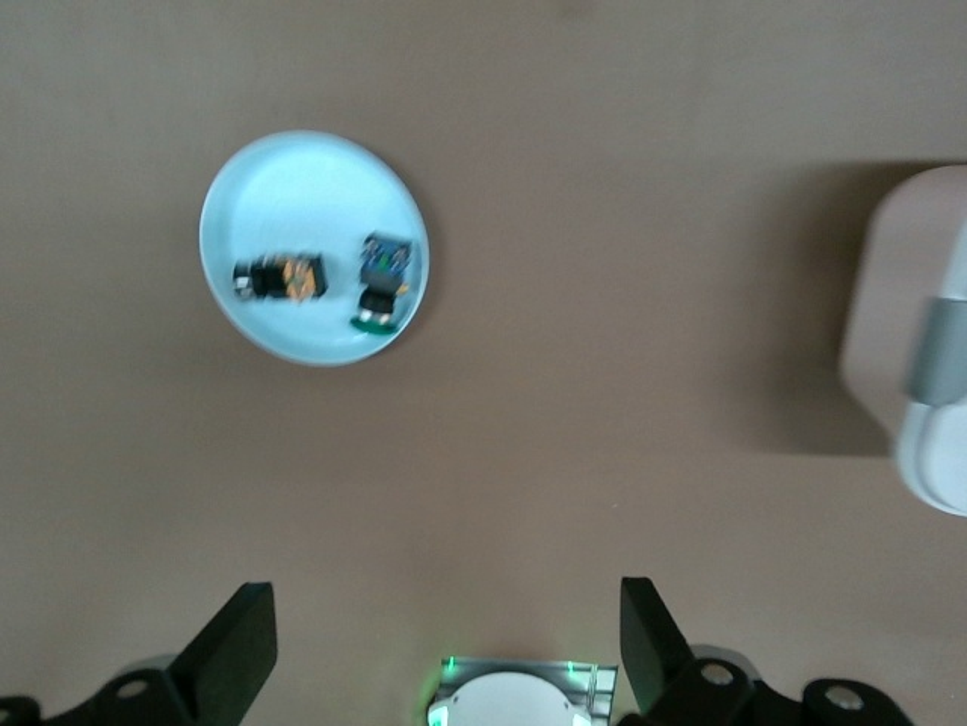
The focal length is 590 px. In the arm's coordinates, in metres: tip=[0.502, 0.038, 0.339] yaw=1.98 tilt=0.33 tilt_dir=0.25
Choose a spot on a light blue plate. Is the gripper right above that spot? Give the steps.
Light blue plate: at (299, 189)
Going straight down, the gripper lands at: (497, 275)
Gap right in the picture ≈ -0.155 m
Gap up in the picture ≈ 0.072 m
Picture right, in the arm's axes = (cos(yaw), sin(yaw)) = (cos(1.98), sin(1.98)) = (-0.398, 0.917)
Picture up, in the arm's axes = (-sin(yaw), cos(yaw)) = (-0.917, -0.398)
Move = gap right · picture right + gap up · picture up = -0.155 · (-0.398, 0.917) + 0.072 · (-0.917, -0.398) = (-0.004, -0.171) m
Goal = tip + move = (0.502, 0.038) + (-0.004, -0.171) = (0.498, -0.133) m
Distance to move = √((-0.004)² + (-0.171)²) = 0.171 m
Lined up (within 0.02 m)? 0.171 ≥ 0.02, so no
